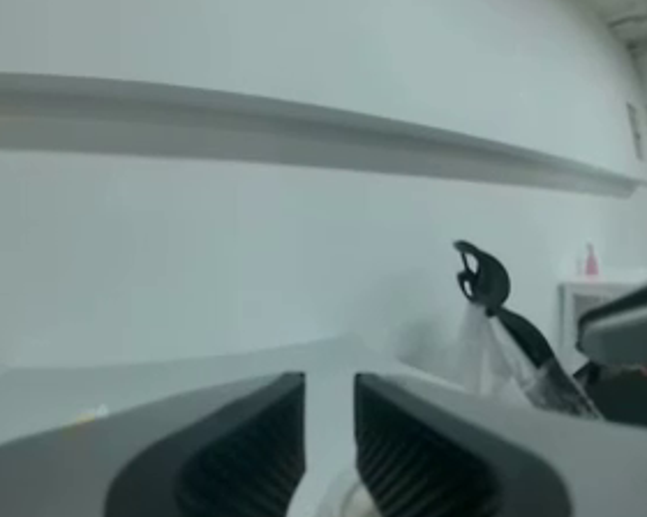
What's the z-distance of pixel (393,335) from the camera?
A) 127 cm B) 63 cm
A)

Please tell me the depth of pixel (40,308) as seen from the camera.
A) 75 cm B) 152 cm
A)

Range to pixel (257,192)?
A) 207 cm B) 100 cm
B)

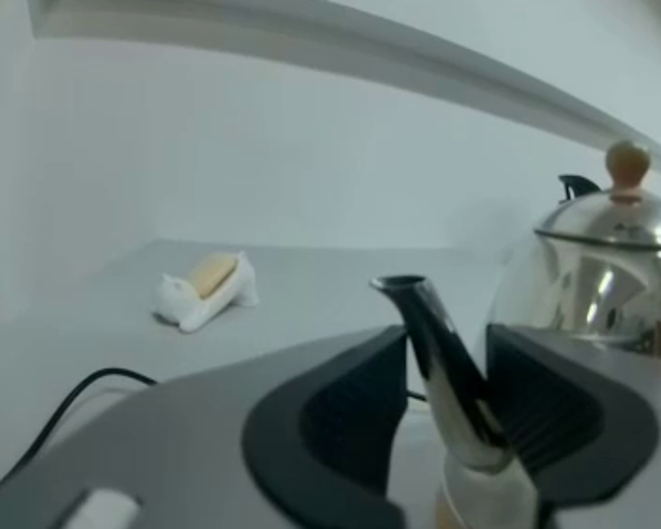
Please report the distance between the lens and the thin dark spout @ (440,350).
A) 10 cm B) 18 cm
A)

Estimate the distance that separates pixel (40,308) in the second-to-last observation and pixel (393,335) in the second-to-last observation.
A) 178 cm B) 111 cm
B)

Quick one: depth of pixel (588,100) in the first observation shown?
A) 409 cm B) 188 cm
B)

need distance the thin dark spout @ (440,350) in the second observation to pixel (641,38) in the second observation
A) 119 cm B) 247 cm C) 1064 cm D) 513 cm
B)

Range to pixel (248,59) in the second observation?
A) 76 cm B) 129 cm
A)

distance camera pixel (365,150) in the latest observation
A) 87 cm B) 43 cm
A)

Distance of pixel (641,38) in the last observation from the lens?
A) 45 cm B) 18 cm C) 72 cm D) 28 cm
C)

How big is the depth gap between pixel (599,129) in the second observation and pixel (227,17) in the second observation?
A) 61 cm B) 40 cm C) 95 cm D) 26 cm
D)

